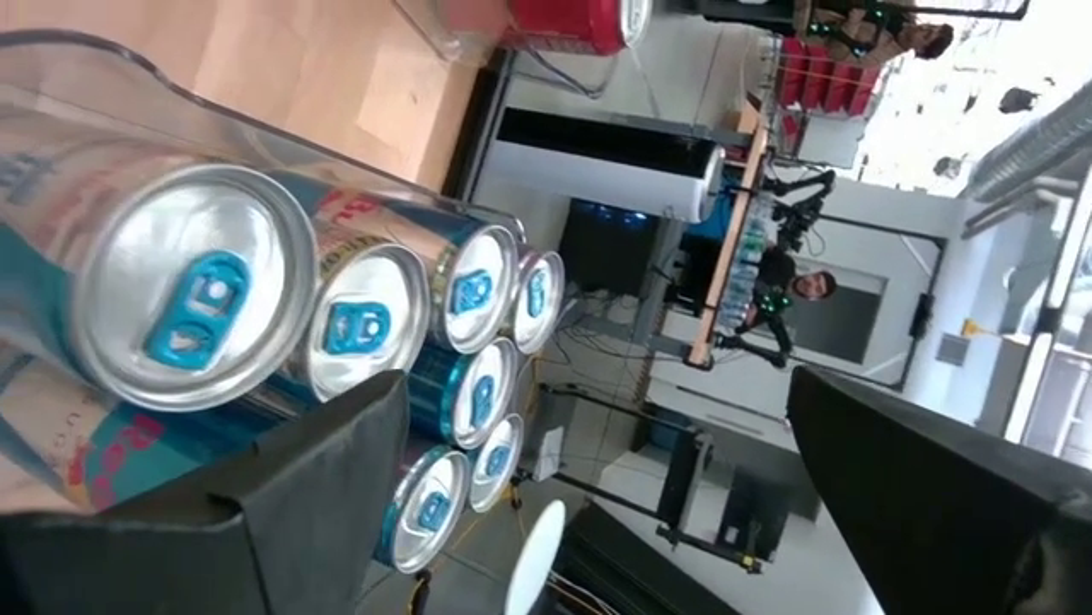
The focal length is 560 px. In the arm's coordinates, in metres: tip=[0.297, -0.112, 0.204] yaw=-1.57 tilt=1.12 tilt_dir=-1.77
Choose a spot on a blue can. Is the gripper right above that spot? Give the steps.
Blue can: pixel (461, 383)
Spot straight below the gripper: (313, 308)
Gap right in the image: about 0.066 m
Gap up in the image: about -0.073 m
Image right, in the arm's axes = (cos(yaw), sin(yaw)) = (cos(-1.57), sin(-1.57)) = (0.001, -1.000)
Image up, in the arm's axes = (-sin(yaw), cos(yaw)) = (1.000, 0.001)
Move = gap right * image right + gap up * image up = 0.066 * (0.001, -1.000) + (-0.073) * (1.000, 0.001) = (-0.073, -0.066) m
Target = tip + move = (0.297, -0.112) + (-0.073, -0.066) = (0.224, -0.178) m
Length of the move = sqrt((-0.073)^2 + (-0.066)^2) = 0.098 m
Lined up (within 0.02 m)? 0.098 >= 0.02, so no
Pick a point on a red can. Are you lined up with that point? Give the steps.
Red can: pixel (570, 26)
Spot straight below the gripper: (313, 308)
Gap right in the image: about 0.240 m
Gap up in the image: about 0.046 m
Image right, in the arm's axes = (cos(yaw), sin(yaw)) = (cos(-1.57), sin(-1.57)) = (0.001, -1.000)
Image up, in the arm's axes = (-sin(yaw), cos(yaw)) = (1.000, 0.001)
Move = gap right * image right + gap up * image up = 0.240 * (0.001, -1.000) + 0.046 * (1.000, 0.001) = (0.046, -0.240) m
Target = tip + move = (0.297, -0.112) + (0.046, -0.240) = (0.343, -0.352) m
Length of the move = sqrt(0.046^2 + (-0.240)^2) = 0.244 m
Lined up (within 0.02 m)? 0.244 >= 0.02, so no
